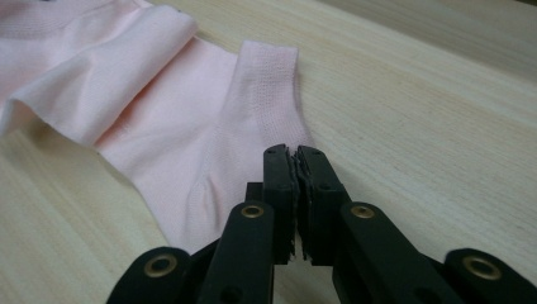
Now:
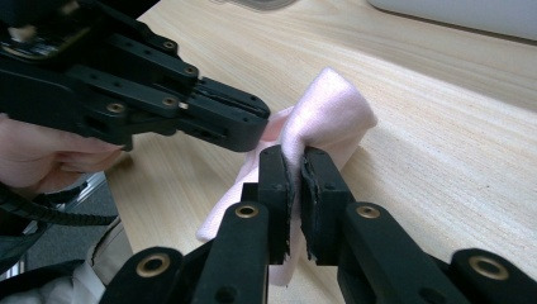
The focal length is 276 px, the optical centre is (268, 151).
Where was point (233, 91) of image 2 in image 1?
moved
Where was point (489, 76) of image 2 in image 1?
out of view
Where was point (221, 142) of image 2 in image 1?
moved
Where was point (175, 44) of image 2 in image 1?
out of view
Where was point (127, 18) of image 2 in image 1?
moved
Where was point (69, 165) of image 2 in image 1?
out of view
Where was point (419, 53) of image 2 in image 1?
out of view
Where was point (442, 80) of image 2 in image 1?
out of view
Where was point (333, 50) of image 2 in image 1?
out of view
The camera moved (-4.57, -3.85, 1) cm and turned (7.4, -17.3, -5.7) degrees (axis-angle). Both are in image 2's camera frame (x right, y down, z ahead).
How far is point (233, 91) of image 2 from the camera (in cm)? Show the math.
Match in image 1: it moved, so can't triangulate
Estimated depth ≈ 14.3 cm
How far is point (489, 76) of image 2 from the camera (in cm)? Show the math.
Match in image 1: out of view, so can't triangulate
Estimated depth ≈ 15.2 cm
